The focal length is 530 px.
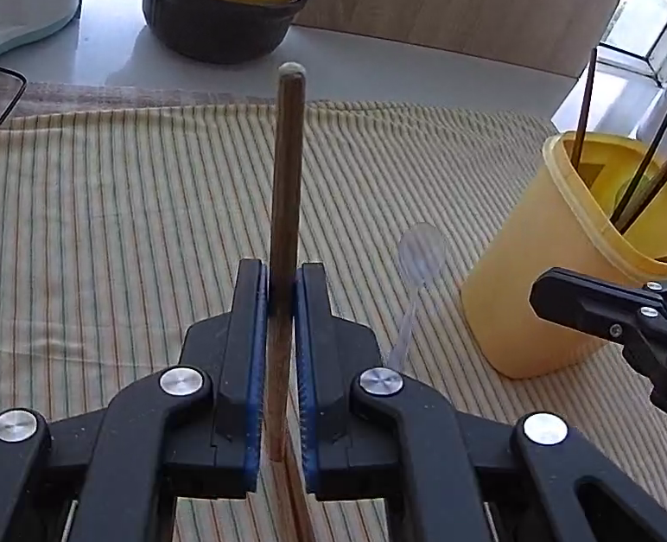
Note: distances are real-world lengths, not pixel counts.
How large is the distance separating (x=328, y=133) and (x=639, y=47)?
3.252 feet

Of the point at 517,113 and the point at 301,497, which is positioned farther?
the point at 517,113

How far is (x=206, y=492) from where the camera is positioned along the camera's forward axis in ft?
0.246

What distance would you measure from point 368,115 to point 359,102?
0.016m

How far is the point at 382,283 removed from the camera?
0.370 metres

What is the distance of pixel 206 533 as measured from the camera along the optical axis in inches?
9.15

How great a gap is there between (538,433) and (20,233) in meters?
0.303

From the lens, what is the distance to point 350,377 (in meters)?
0.090

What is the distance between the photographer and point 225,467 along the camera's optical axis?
7.2 cm

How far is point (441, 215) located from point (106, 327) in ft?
0.921

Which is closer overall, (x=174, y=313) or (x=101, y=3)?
(x=174, y=313)

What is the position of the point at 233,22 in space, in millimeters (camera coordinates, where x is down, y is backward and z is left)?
(-214, -421, 86)

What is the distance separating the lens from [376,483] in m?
0.076

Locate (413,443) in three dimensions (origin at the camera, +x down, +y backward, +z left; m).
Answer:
(0.025, -0.073, -0.012)

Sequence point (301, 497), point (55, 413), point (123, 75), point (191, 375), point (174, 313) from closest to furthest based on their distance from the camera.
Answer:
point (191, 375) < point (55, 413) < point (301, 497) < point (174, 313) < point (123, 75)

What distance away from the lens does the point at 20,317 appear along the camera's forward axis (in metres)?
0.254

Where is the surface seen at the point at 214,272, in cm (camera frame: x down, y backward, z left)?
(0.2, -32.5, 7.3)

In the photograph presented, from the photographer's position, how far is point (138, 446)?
6.8 cm

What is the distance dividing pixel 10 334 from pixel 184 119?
8.65 inches

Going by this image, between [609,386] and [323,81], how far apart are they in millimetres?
393

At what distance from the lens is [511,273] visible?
32.6cm

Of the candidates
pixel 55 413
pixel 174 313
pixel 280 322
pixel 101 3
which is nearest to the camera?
pixel 280 322

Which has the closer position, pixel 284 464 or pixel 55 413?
pixel 55 413
